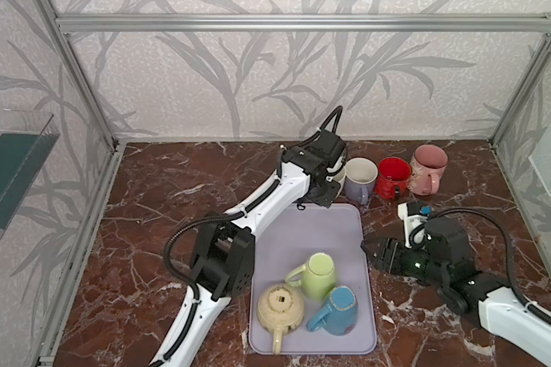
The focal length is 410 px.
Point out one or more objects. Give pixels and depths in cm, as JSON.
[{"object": "lavender mug", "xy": [359, 179], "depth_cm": 110.3}, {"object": "blue mug", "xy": [340, 315], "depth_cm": 80.2}, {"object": "aluminium cage frame", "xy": [68, 26], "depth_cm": 96.1}, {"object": "cream teapot", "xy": [281, 310], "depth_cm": 81.2}]
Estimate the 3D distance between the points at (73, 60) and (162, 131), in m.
0.323
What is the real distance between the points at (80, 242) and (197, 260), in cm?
56.6
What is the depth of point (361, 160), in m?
1.071
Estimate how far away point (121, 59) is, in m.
1.063
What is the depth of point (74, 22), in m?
0.957
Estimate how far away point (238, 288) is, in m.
0.661
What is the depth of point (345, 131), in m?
1.271
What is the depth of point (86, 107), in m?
1.133
